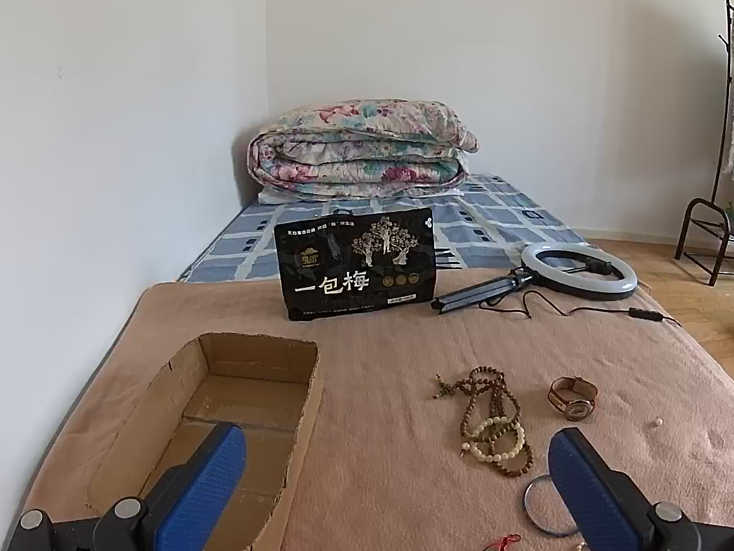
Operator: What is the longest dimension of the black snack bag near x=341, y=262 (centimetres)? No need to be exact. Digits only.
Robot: 23
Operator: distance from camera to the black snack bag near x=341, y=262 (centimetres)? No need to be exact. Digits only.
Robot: 56
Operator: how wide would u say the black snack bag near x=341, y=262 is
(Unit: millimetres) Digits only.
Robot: 148
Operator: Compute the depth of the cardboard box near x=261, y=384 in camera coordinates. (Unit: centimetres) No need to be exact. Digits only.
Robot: 44
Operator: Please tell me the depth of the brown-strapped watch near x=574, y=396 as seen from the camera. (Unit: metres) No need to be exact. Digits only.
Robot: 0.43
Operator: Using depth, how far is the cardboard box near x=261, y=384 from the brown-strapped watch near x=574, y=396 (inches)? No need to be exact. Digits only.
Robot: 15
